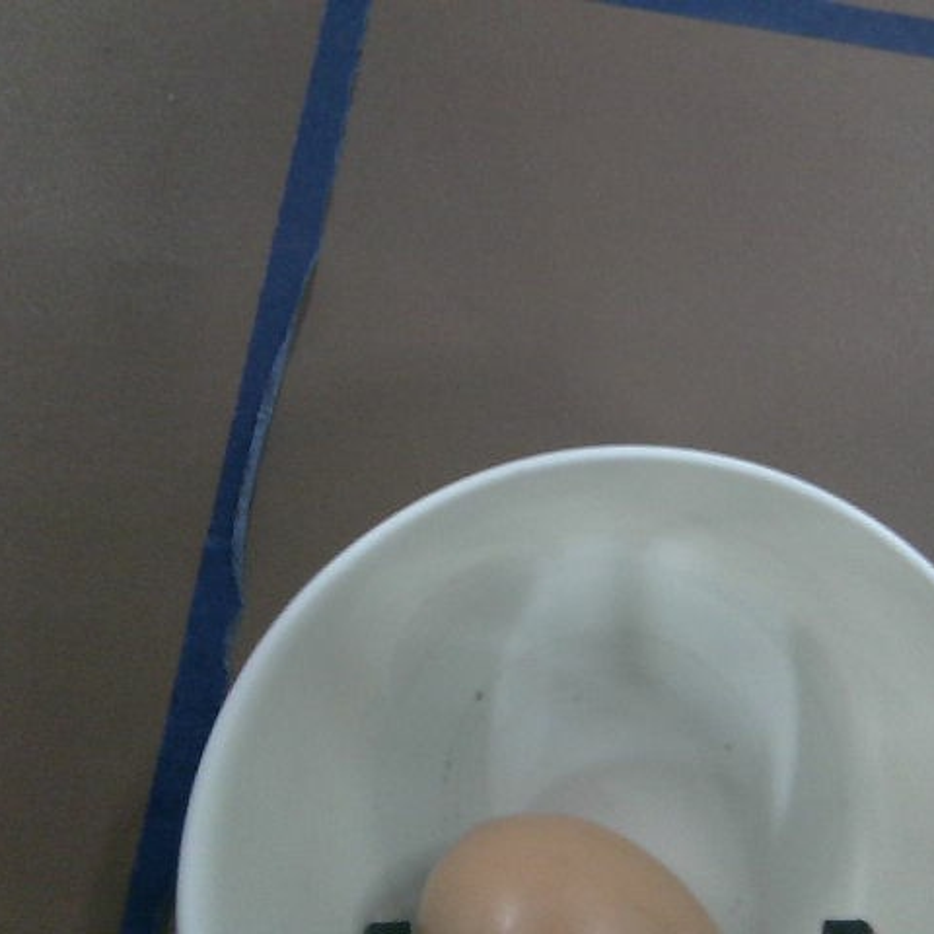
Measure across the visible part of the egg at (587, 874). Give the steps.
Actual size: about 4.4 cm
Opposite edges: (432, 874), (674, 874)
Apparent size = 674 - 432 = 242 px
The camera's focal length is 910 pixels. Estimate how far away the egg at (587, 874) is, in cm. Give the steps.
Depth = focal length * actual size / apparent size = 910 * 4.4 / 242 = 16.5 cm
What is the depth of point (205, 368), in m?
0.18
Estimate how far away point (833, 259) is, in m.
0.20
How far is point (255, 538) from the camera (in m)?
0.18
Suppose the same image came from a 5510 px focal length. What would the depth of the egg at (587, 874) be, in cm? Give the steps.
Depth = focal length * actual size / apparent size = 5510 * 4.4 / 242 = 100.2 cm
